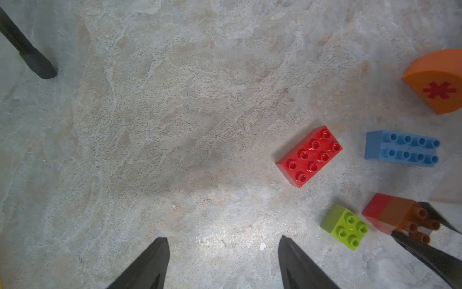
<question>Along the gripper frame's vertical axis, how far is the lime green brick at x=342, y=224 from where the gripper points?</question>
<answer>5.5 centimeters down</answer>
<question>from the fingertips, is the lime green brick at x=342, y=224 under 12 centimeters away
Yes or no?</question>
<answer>no</answer>
